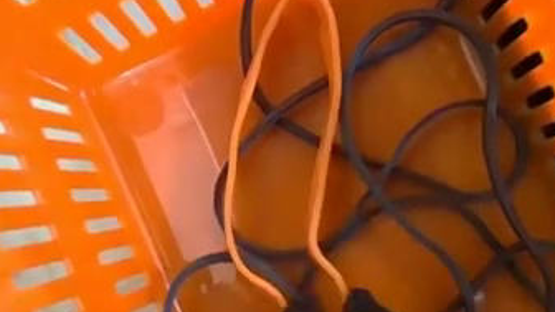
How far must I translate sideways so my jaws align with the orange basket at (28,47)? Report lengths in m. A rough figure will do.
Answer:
left 0.06m
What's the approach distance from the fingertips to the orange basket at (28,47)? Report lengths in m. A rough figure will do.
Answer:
0.01m
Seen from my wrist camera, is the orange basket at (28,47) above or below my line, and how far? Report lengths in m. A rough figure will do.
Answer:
up 0.05m
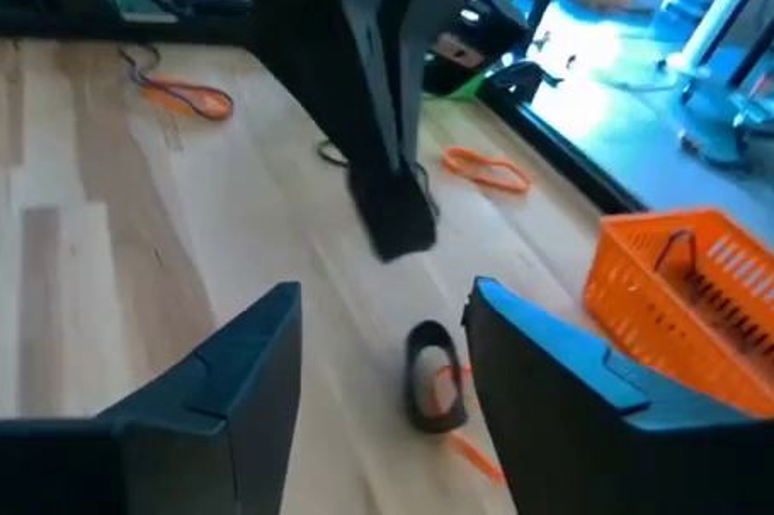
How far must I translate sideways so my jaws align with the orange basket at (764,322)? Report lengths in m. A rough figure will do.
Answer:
right 0.25m
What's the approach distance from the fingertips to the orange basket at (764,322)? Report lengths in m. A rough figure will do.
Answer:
0.19m
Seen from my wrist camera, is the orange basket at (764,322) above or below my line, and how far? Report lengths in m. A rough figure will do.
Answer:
down 0.13m
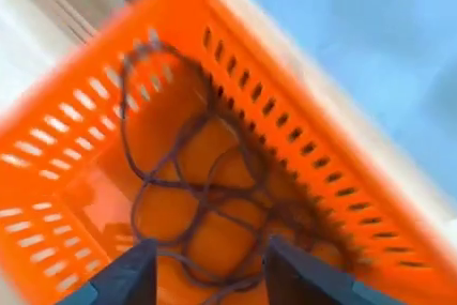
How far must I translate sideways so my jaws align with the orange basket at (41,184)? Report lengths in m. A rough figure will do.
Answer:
left 0.07m
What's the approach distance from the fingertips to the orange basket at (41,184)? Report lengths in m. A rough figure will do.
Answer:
0.04m
